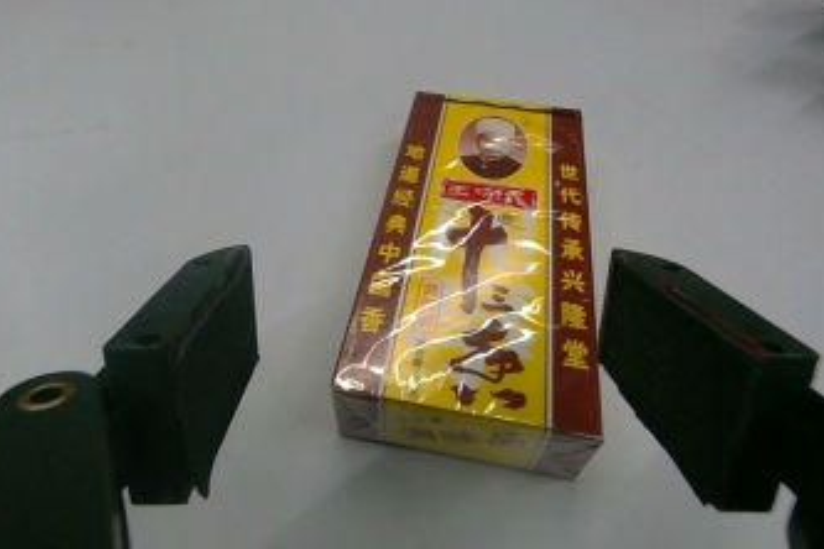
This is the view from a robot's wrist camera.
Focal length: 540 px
The yellow-and-brown box has a width of 5.7 cm.
The camera sees the yellow-and-brown box at a depth of 11.8 cm.
